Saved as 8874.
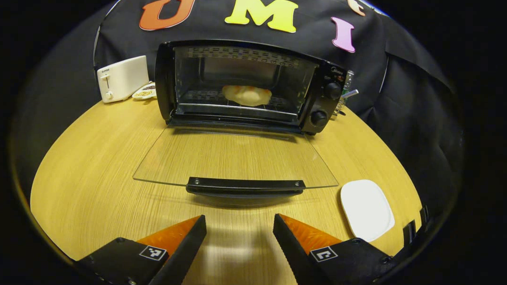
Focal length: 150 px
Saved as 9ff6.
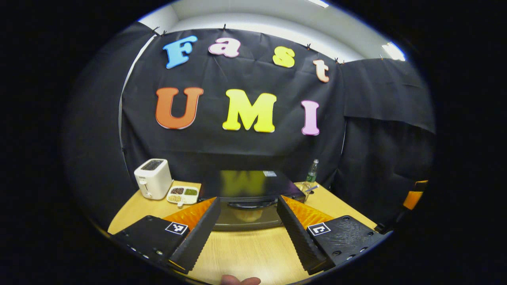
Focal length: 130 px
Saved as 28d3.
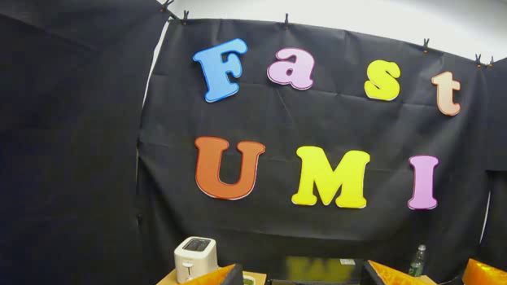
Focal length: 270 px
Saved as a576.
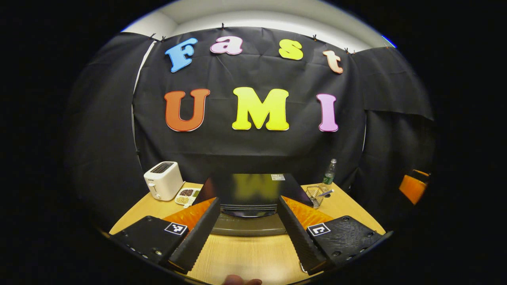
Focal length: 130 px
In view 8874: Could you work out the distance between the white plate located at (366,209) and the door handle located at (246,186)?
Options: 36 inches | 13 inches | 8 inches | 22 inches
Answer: 8 inches
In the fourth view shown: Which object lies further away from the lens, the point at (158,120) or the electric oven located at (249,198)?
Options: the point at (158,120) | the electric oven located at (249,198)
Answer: the point at (158,120)
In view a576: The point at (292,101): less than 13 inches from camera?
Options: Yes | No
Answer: No
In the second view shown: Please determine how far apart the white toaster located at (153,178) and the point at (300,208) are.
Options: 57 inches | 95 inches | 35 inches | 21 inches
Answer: 21 inches
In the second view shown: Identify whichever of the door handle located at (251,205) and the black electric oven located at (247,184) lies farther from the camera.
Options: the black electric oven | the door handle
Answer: the black electric oven
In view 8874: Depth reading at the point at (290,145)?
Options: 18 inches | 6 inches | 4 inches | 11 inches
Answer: 11 inches
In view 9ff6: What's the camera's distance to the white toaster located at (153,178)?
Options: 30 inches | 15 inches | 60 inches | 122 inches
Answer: 15 inches
